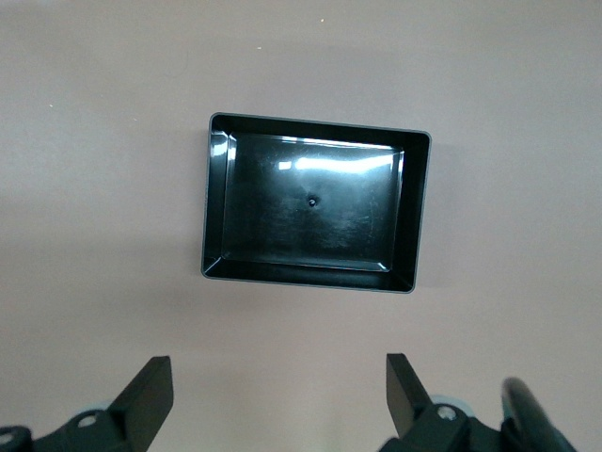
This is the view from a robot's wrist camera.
1. Measure the straight-line distance from the surface at (367, 20) to the surface at (270, 347). Give it in meters.
0.593 meters.
2. How far away does the surface at (233, 340) sit from the point where this was shot, in meters?
0.660 meters.
3. What's the z-distance of the surface at (47, 379) from the camera, in meters?
0.661 meters.
4. How far into the scene is the surface at (495, 174), counting from the camera, in meters?
0.636 meters.
5. What's the range from the camera to the surface at (270, 347), in meters?
0.662 meters.
